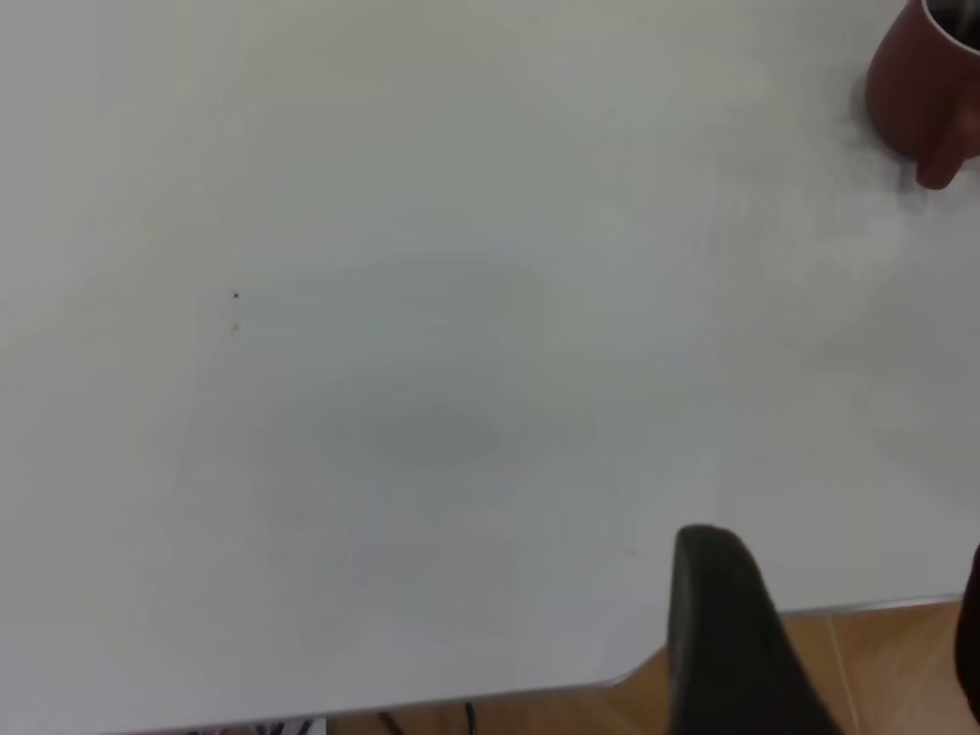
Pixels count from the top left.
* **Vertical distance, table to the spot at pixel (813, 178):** 0.0 centimetres.
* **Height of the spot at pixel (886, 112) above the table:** 2.2 centimetres.
